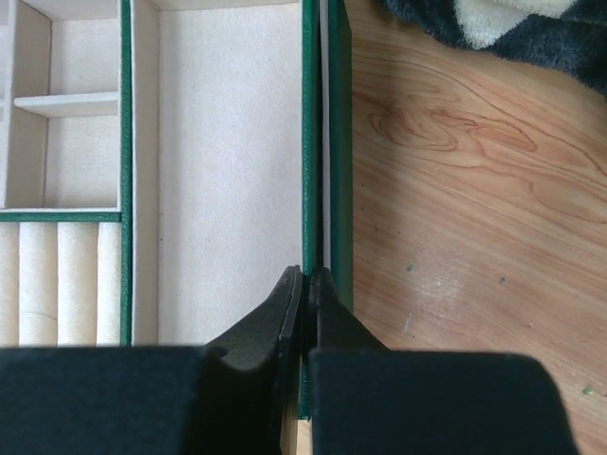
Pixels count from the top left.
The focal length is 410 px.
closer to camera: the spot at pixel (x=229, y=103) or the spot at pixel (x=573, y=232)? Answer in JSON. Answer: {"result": "spot at pixel (x=229, y=103)"}
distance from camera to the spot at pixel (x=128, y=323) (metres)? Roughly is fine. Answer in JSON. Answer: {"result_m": 0.15}
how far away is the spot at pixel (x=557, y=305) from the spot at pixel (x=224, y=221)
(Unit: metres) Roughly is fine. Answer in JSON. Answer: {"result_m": 0.16}
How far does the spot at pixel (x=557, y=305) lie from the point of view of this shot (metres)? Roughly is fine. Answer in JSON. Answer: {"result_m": 0.19}
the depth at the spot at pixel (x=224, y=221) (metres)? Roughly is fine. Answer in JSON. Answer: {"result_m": 0.16}
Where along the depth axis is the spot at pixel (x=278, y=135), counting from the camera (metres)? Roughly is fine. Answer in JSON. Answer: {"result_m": 0.15}
